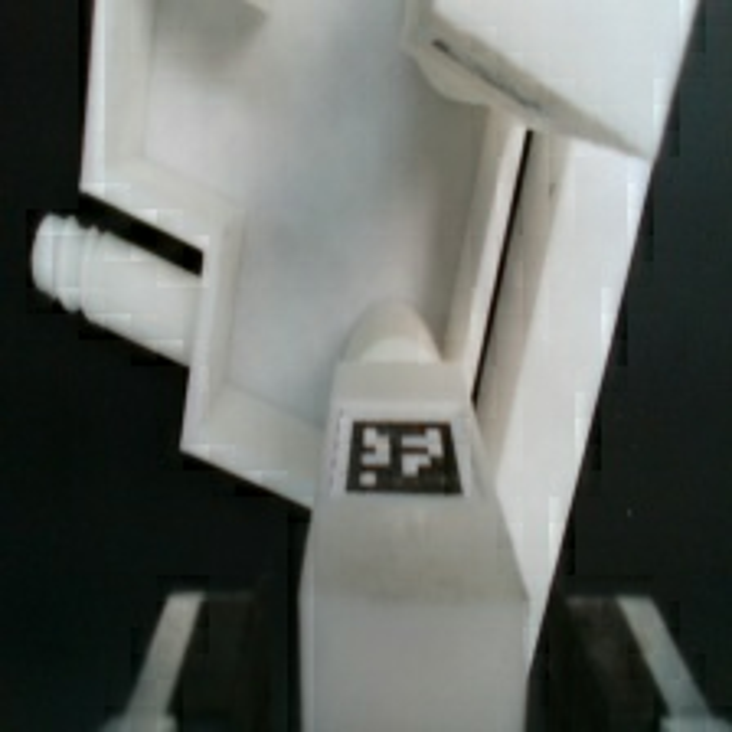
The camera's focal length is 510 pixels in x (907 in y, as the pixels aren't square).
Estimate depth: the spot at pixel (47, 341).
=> 6.3 inches.
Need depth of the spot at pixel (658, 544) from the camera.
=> 6.8 inches.
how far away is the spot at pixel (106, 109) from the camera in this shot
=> 5.0 inches.
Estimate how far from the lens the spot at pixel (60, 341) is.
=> 6.3 inches.
